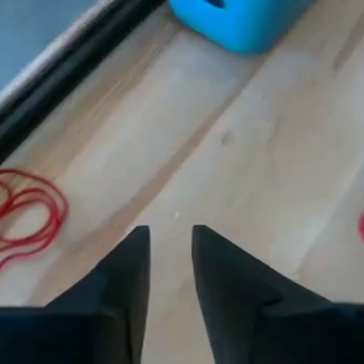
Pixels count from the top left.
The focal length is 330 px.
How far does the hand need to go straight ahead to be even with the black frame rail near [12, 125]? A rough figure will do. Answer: 11 cm
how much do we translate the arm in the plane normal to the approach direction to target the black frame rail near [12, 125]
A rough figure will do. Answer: left 10 cm and up 2 cm
